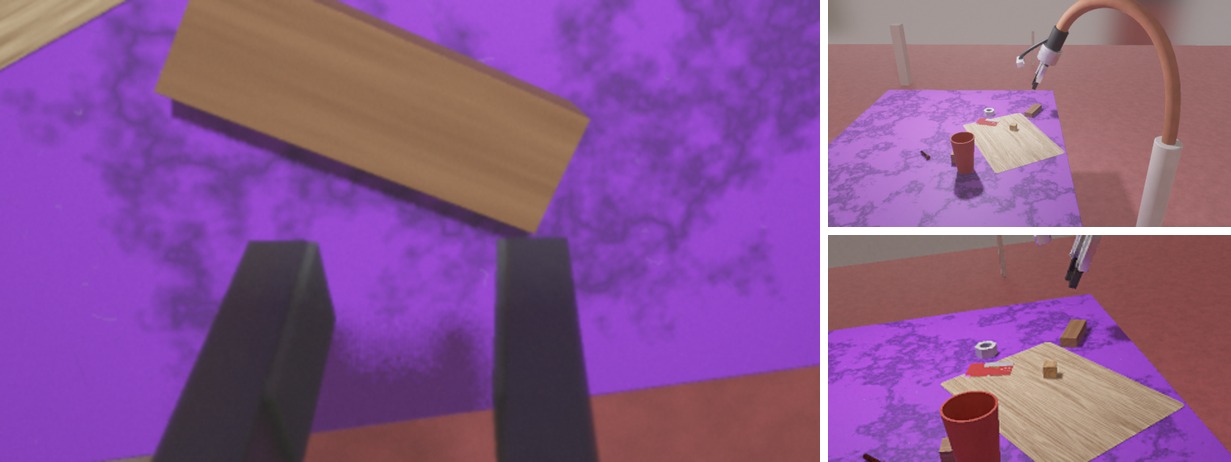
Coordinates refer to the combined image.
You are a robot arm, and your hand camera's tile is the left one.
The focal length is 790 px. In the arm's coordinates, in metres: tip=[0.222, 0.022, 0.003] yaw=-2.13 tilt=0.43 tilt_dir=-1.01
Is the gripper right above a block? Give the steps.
Block: pixel (368, 93)
Spot straight below the gripper: (389, 103)
Gap right in the picture ≈ -0.005 m
Gap up in the picture ≈ 0.003 m
Picture right, in the arm's axes = (cos(yaw), sin(yaw)) = (cos(-2.13), sin(-2.13)) = (-0.531, -0.848)
Picture up, in the arm's axes = (-sin(yaw), cos(yaw)) = (0.848, -0.531)
Move = gap right × picture right + gap up × picture up = -0.005 × (-0.531, -0.848) + 0.003 × (0.848, -0.531) = (0.005, 0.003) m
Goal = tip + move = (0.222, 0.022) + (0.005, 0.003) = (0.227, 0.025) m
Length of the move = √(0.005² + 0.003²) = 0.006 m
Lined up (within 0.02 m)? 0.006 < 0.02, so yes
